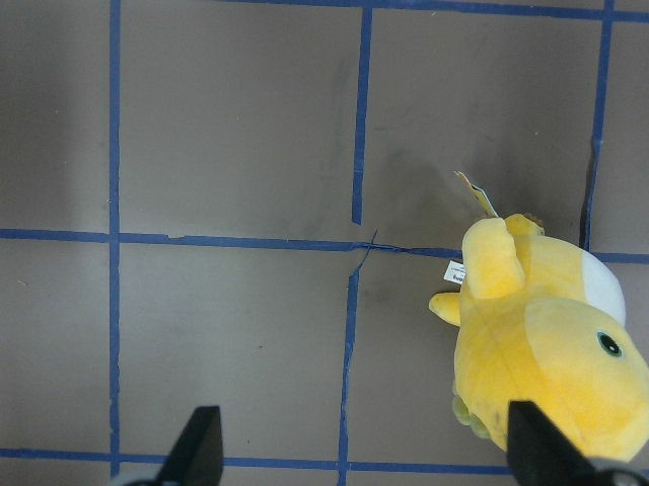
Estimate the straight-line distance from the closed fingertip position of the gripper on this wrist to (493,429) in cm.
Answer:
17.2

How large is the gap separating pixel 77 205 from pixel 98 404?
207mm

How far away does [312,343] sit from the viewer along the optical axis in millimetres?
481

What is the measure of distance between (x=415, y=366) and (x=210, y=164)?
0.290m

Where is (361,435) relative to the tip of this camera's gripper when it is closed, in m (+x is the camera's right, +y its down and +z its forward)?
(0.025, 0.142, 0.330)

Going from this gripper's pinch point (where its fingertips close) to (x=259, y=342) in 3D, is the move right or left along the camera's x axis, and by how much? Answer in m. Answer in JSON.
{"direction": "left", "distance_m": 0.080}

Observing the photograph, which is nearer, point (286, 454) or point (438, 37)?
point (438, 37)

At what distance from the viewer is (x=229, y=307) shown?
1.566 ft

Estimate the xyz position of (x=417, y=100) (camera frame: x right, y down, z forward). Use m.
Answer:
(0.089, -0.141, 0.459)

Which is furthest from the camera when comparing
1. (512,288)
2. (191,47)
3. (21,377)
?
(21,377)

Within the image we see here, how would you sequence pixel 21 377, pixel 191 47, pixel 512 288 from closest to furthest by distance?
pixel 512 288
pixel 191 47
pixel 21 377

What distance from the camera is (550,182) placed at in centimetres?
46.8

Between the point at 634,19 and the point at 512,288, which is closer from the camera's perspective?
the point at 512,288

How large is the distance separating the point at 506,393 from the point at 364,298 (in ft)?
0.684

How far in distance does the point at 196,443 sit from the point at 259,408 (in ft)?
1.266

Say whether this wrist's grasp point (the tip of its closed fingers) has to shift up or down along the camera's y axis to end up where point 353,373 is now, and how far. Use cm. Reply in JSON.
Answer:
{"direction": "down", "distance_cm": 7.5}

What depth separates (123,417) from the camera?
0.488m

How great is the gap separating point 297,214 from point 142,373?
229 mm

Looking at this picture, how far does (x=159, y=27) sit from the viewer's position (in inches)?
17.76

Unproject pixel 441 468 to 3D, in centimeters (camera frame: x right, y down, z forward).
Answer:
(12.2, 23.6, 49.5)

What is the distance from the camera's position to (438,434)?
1.612 ft

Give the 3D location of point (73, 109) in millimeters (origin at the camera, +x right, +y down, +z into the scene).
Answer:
(-246, -132, 458)

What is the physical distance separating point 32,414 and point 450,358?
1.433 ft

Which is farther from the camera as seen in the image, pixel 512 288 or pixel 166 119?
pixel 166 119

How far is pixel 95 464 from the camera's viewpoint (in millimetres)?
492

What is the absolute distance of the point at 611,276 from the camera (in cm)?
36.5

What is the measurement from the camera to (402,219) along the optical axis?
47.0 centimetres
